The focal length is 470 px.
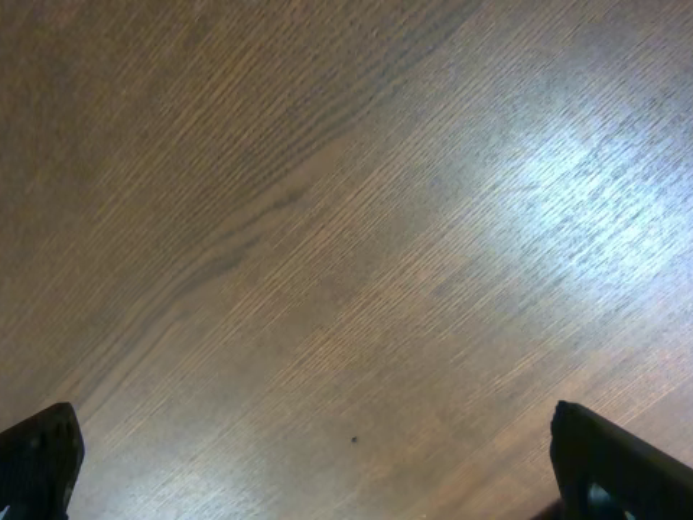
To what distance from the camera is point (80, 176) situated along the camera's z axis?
22.9 centimetres

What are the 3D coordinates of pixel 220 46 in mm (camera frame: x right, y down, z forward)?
(-60, -102, 218)

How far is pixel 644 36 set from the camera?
0.249 meters

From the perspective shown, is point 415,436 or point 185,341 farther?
point 415,436

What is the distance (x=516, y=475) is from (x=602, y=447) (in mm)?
315

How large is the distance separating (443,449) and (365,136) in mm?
225

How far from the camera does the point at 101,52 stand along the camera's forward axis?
0.210m

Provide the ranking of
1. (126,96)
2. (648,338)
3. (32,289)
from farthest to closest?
(648,338), (32,289), (126,96)

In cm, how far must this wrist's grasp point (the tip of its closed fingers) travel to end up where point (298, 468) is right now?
25.5

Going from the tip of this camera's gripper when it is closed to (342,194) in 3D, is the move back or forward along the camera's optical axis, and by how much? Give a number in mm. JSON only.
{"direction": "forward", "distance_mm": 160}

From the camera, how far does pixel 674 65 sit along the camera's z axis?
0.257 m

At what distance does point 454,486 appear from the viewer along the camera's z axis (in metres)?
0.351

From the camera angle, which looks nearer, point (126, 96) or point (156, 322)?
point (126, 96)

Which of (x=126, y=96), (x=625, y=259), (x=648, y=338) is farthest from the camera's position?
(x=648, y=338)

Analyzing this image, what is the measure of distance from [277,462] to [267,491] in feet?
0.091

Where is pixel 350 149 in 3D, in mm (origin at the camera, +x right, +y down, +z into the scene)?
(1, -58, 246)

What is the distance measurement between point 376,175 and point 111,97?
0.139m

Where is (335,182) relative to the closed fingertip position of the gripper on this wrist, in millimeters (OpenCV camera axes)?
(2, -76, 157)

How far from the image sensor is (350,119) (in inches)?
9.46

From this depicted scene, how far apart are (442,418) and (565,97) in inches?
8.31

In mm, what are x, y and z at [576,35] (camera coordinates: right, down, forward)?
(115, -112, 243)

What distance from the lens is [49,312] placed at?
0.253 m

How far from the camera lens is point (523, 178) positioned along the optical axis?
0.878 feet

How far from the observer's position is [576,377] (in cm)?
32.9

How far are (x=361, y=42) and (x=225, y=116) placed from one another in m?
0.075

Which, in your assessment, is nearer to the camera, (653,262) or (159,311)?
(159,311)

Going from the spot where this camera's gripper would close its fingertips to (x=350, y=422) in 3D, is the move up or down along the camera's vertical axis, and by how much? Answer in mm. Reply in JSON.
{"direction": "down", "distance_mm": 74}
